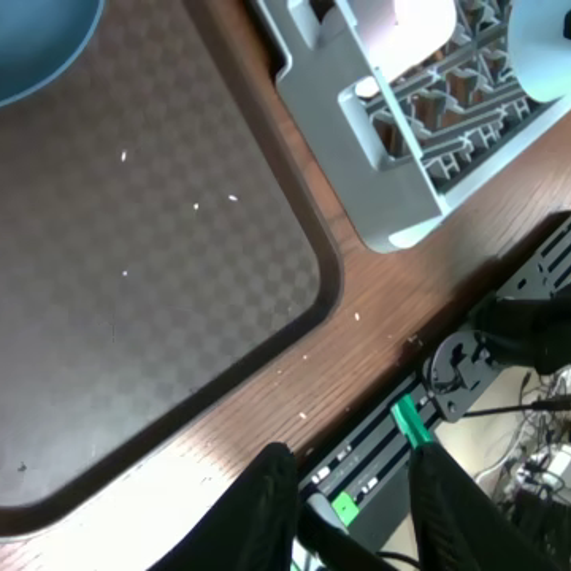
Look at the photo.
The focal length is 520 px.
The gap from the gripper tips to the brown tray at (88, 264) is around 29 cm.
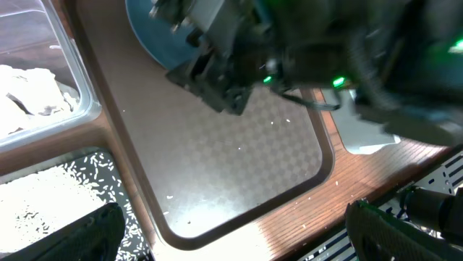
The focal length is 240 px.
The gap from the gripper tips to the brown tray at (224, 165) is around 26 cm.
